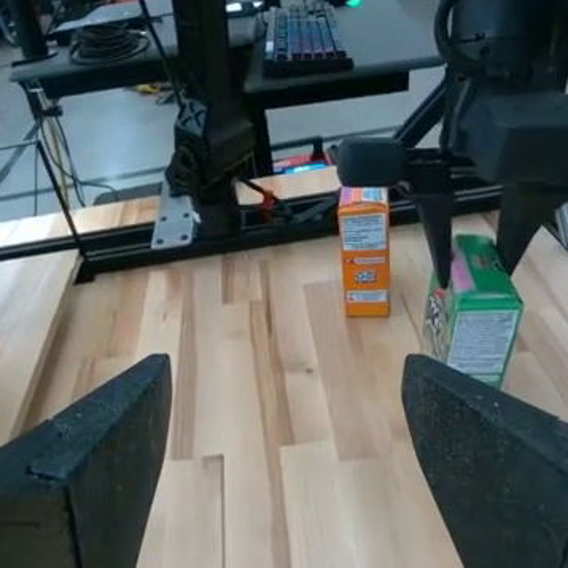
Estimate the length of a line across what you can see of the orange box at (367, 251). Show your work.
Real span ≈ 4.1 cm
Edge pixels: (340, 252), (388, 251)
Span in pixels = sqrt((388 - 340)^2 + (252 - 251)^2) = 48 px
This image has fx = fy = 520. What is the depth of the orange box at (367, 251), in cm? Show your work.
Depth = focal length * real span / span in pixels = 520 * 4.1 / 48 = 44.4 cm
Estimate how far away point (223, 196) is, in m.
0.597
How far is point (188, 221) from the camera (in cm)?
65.5
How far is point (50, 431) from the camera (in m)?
0.070
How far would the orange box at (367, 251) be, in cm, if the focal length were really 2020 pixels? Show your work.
Depth = focal length * real span / span in pixels = 2020 * 4.1 / 48 = 172.5 cm
